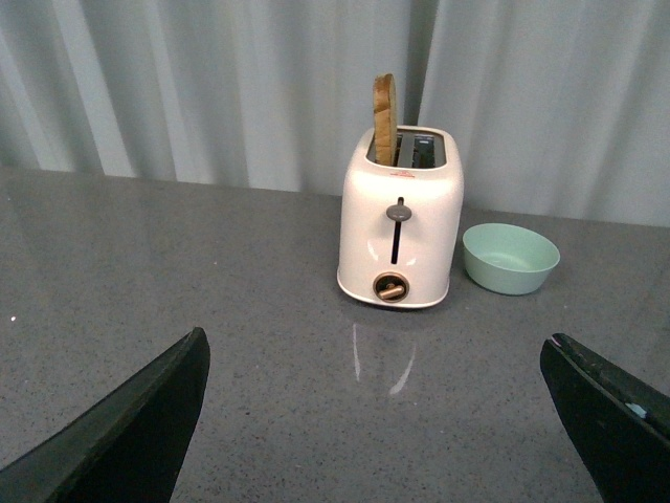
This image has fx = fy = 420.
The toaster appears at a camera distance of 15.4in.
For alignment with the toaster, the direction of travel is right.
